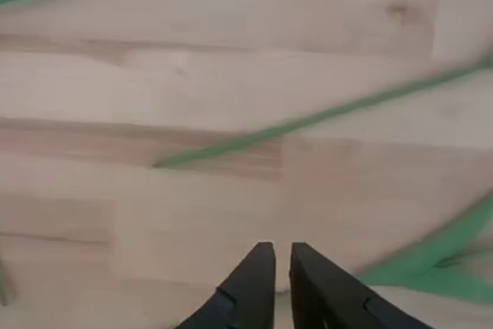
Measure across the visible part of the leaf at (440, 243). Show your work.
Actual size ≈ 1.6 cm
Opposite edges: (433, 232), (448, 256)
Size in the image = √((448 − 433)² + (256 − 232)²) = 28 px
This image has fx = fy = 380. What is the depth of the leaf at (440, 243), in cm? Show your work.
Distance = focal length × actual size / size in the image = 380 × 1.6 / 28 = 21.7 cm
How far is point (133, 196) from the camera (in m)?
0.227
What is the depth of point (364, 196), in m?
0.222
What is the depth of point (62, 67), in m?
0.218
